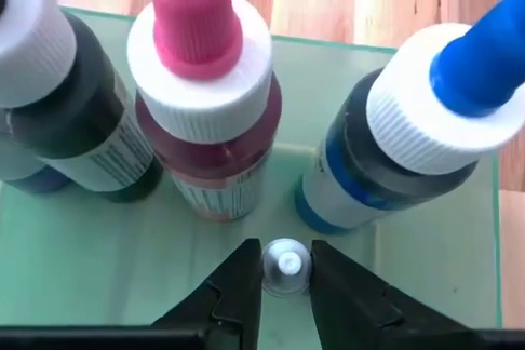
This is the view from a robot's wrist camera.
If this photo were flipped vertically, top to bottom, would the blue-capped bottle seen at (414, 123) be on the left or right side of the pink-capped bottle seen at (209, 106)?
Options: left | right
right

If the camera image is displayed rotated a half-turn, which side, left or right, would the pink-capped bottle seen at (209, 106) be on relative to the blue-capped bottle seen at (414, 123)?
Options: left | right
right

